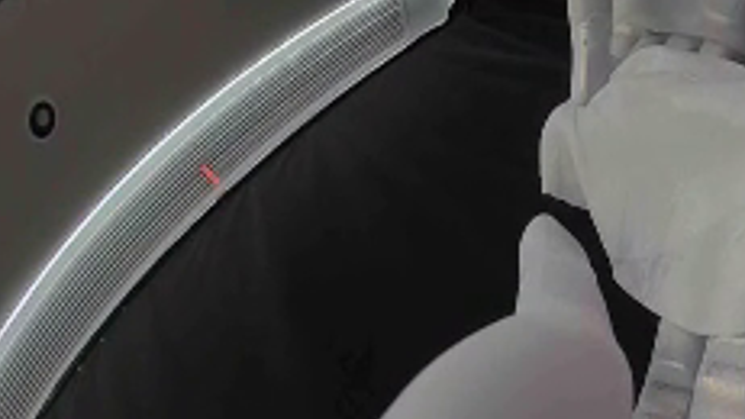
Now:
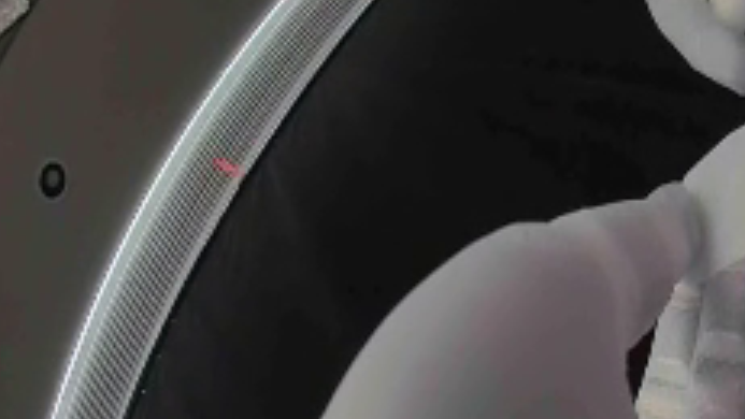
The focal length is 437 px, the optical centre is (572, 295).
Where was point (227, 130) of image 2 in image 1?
[218, 142]
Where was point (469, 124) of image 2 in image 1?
[452, 210]
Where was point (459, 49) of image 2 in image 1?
[455, 137]
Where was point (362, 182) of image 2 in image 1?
[339, 236]
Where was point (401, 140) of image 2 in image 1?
[384, 207]
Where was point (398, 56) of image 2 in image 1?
[395, 126]
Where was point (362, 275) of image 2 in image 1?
[322, 327]
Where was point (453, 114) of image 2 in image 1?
[438, 197]
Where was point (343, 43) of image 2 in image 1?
[346, 98]
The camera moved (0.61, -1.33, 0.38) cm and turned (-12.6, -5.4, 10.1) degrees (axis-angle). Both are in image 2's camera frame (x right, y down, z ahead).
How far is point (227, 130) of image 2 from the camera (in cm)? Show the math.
Match in image 1: (218, 142)
Lens distortion: too large to triangulate
Depth: about 105.7 cm
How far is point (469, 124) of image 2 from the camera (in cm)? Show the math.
Match in image 1: (452, 210)
Lens distortion: too large to triangulate
Depth: about 93.7 cm
